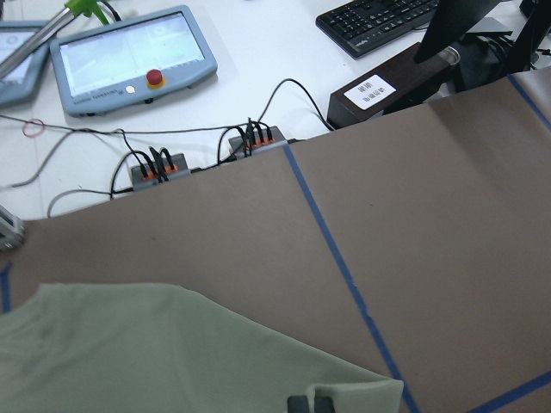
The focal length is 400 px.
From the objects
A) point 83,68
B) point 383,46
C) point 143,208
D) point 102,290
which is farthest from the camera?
point 383,46

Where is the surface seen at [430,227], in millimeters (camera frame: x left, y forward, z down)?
(-211, 545, 31)

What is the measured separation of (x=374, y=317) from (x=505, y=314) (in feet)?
0.516

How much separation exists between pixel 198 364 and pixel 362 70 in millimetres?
623

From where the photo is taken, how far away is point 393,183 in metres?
0.587

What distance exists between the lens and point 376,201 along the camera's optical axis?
0.570 meters

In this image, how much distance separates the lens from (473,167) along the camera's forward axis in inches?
23.65

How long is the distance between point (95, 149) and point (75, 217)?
7.90 inches

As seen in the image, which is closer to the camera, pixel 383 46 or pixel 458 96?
pixel 458 96

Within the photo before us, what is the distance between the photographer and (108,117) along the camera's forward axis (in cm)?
74.4

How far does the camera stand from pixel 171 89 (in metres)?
0.754

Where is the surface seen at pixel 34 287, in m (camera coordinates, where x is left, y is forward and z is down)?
(0.291, 0.479, 0.100)

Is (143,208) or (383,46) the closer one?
(143,208)

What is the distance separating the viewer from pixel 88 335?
1.471 feet

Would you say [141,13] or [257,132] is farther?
[141,13]

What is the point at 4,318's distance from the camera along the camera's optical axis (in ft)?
1.477

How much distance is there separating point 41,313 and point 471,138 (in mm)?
649

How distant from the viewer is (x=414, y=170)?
60.0 centimetres

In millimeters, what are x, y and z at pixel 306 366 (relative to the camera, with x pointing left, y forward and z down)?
(-33, 440, 179)

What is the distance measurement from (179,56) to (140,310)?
0.525 meters

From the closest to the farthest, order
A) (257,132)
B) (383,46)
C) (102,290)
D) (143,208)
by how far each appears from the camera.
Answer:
1. (102,290)
2. (143,208)
3. (257,132)
4. (383,46)

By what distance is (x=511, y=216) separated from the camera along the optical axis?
1.810 ft

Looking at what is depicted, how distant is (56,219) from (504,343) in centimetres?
58.4
